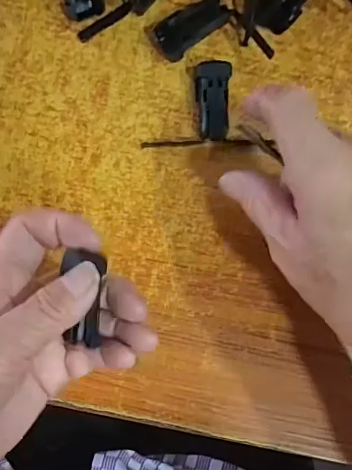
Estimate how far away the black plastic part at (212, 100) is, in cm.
28.2
